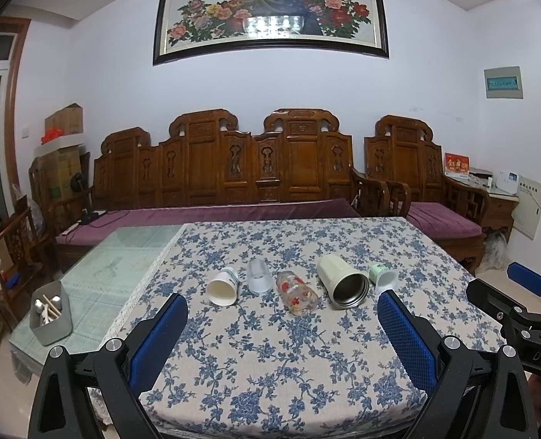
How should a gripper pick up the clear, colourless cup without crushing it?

Squeeze its sides gently

Report the point-to-point distance between the spot at pixel (210, 149) and the floral tablecloth at pixel (284, 351). [m]

1.49 m

how much deeper in the frame is the spot at pixel (393, 40) than the spot at pixel (96, 347)
[m]

0.94 m

Guess how far the floral tablecloth at pixel (284, 351) is from the lens. [m]

0.38 m

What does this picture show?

Two gripper fingers with blue pads reach toward a table with a blue-and-white floral cloth and several cups and containers, with carved wooden seating behind it.

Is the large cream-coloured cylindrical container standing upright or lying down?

Lying on its side

Estimate the distance between the camera and the spot at pixel (234, 390). [m]

0.31 m

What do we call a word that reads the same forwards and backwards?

It is called a palindrome.

